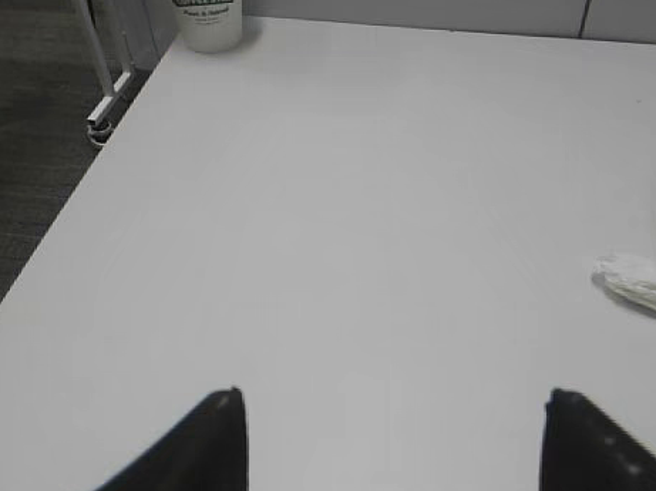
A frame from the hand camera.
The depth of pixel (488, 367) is 0.41 m.
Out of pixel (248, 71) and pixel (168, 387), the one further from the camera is pixel (248, 71).
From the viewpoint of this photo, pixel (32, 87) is 1.75 m away.
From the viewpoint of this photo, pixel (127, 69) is 1.46 m away.
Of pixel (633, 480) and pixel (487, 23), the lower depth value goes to pixel (633, 480).
